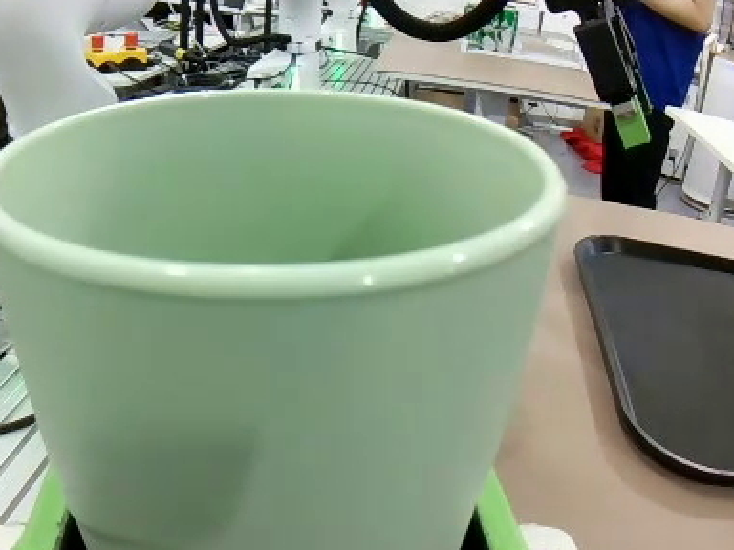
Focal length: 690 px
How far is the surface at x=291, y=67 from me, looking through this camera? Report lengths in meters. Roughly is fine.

It's 1.65m away.

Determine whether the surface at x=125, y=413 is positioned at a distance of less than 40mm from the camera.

No

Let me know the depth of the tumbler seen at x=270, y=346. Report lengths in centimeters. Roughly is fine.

Depth: 6cm.

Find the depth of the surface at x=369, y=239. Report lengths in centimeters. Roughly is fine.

Close to 13cm.

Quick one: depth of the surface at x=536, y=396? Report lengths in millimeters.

The camera is 434mm from the surface at x=536, y=396.

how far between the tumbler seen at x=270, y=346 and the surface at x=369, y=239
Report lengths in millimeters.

I get 68mm.

